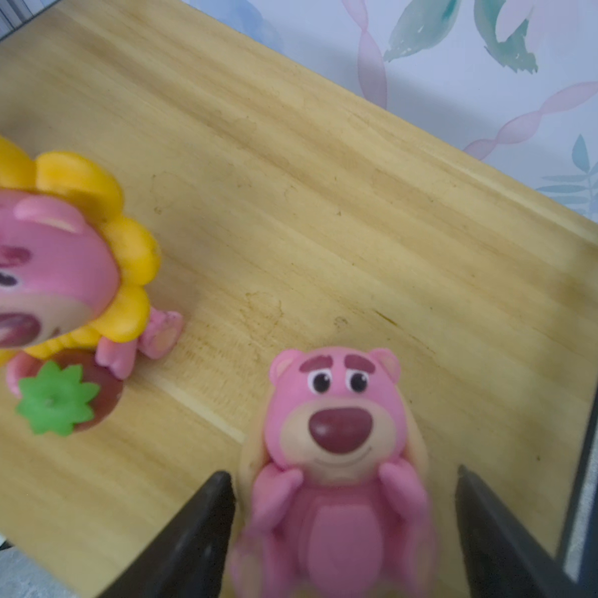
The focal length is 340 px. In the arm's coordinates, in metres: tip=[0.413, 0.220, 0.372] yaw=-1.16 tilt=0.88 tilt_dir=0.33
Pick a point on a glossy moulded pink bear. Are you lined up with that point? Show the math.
Glossy moulded pink bear: pixel (336, 414)
Going straight down, the gripper lands at: (340, 490)
Gap right in the picture ≈ -0.004 m
Gap up in the picture ≈ 0.017 m
Picture right, in the arm's axes = (cos(yaw), sin(yaw)) = (cos(-1.16), sin(-1.16)) = (0.399, -0.917)
Picture up, in the arm's axes = (-sin(yaw), cos(yaw)) = (0.917, 0.399)
Move = gap right * picture right + gap up * picture up = -0.004 * (0.399, -0.917) + 0.017 * (0.917, 0.399) = (0.014, 0.010) m
Goal = tip + move = (0.413, 0.220) + (0.014, 0.010) = (0.427, 0.230) m
Distance to move = sqrt(0.014^2 + 0.010^2) = 0.017 m
Lined up (within 0.02 m)? 0.017 < 0.02, so yes
